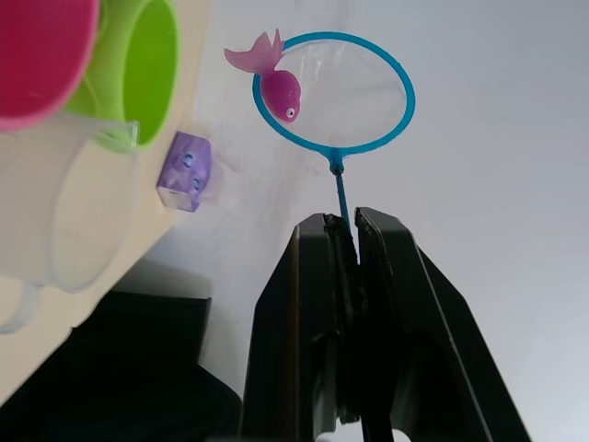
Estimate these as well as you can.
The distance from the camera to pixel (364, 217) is 3.1 in.
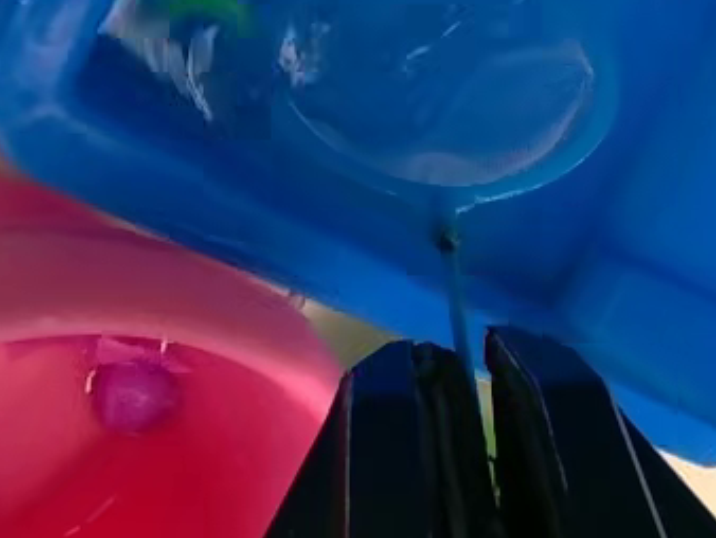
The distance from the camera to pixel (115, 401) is 7.1 in.
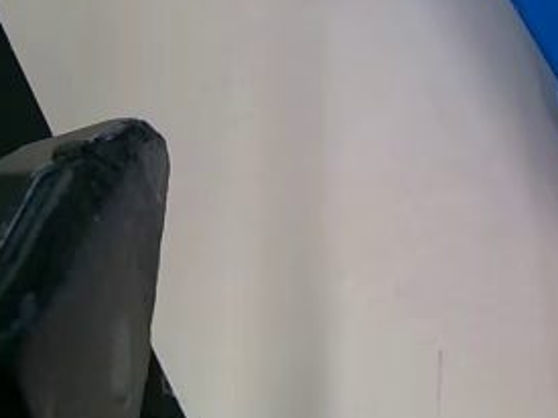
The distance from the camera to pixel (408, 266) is 9.3 in.
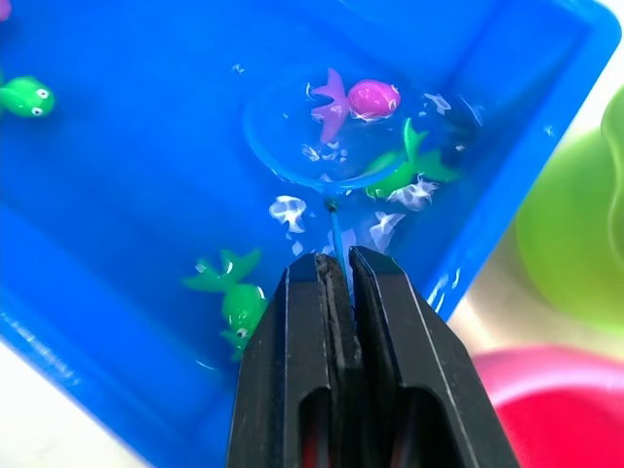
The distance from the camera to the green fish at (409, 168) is 6.8 in.
